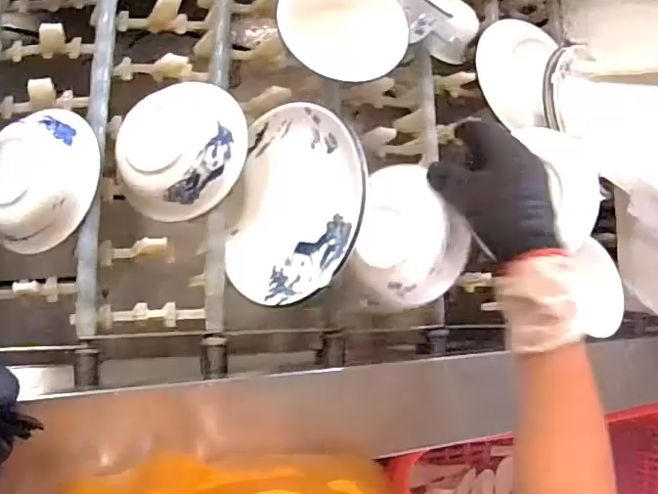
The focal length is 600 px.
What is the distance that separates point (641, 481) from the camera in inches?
32.49

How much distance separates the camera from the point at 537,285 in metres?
0.385

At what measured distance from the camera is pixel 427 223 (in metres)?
0.461

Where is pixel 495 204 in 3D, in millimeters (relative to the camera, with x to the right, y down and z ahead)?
(124, -35, 442)

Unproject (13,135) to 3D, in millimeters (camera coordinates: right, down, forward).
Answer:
(-235, -93, 405)

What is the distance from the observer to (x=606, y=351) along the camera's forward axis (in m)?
0.658

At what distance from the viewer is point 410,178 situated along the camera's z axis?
1.609ft

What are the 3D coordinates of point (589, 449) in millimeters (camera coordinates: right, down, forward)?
(180, 134, 368)

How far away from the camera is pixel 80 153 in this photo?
1.363 feet

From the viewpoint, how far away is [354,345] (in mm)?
525

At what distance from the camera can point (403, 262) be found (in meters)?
0.469

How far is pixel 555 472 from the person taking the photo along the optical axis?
36.0cm
